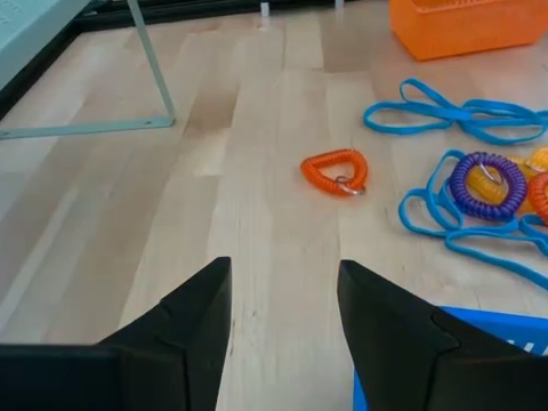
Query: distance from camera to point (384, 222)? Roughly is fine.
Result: It's 26 cm away.
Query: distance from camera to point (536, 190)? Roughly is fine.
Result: It's 26 cm away.
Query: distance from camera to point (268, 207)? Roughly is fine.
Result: It's 29 cm away.
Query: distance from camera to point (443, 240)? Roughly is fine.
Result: It's 25 cm away.
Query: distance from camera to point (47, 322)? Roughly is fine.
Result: It's 24 cm away.
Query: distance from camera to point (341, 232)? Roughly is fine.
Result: It's 26 cm away.
